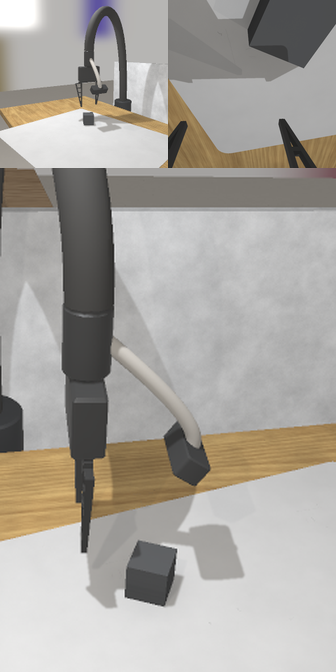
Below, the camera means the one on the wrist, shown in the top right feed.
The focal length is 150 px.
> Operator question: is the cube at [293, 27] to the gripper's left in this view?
No
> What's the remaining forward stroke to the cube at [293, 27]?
0.010 m
